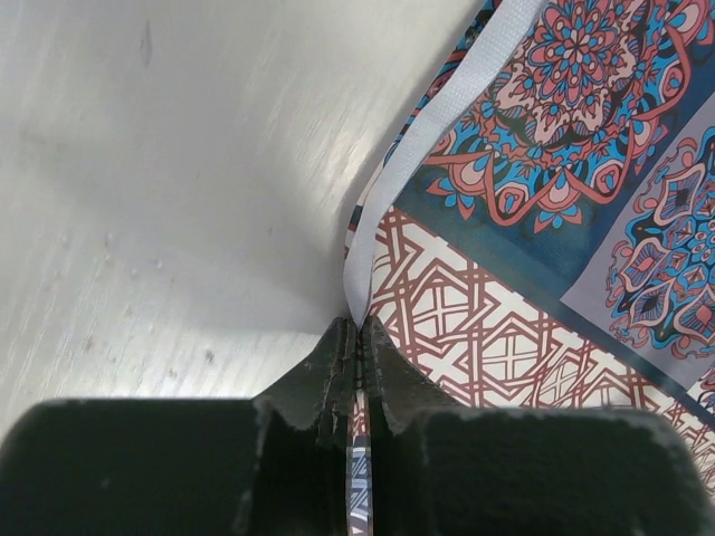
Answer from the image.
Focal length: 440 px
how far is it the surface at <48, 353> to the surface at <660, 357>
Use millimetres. The distance is about 211 millimetres.
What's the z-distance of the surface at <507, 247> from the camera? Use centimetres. 14.1 centimetres or so.
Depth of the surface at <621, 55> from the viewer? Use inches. It's roughly 4.9 inches from the lens.
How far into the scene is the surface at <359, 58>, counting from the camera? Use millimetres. I'd estimate 109 millimetres.
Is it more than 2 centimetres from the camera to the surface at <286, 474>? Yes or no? yes
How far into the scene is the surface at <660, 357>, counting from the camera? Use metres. It's roughly 0.167 metres from the lens.
